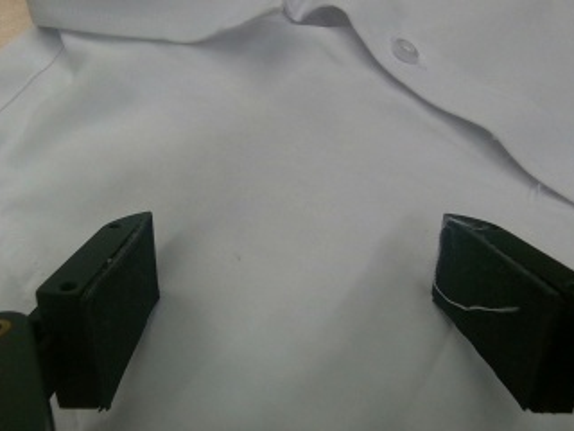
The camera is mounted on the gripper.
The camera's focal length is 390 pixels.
the depth at the spot at pixel (363, 146) (cm)? A rough figure will do.
12 cm
I want to know how far the spot at pixel (469, 347) is from the camera. Use cm. A rough figure will do.
9 cm
Guess how far the spot at pixel (128, 304) is from the lens. Use cm. A rough figure will do.
7 cm
Report the depth value at the spot at pixel (113, 20). Use cm. A rough figure will do.
13 cm
Estimate how far from the lens the spot at pixel (420, 223) is. Use cm. A rough figure will do.
11 cm
What is the distance between the camera and the spot at pixel (404, 352) (cm)? A rough figure will do.
10 cm
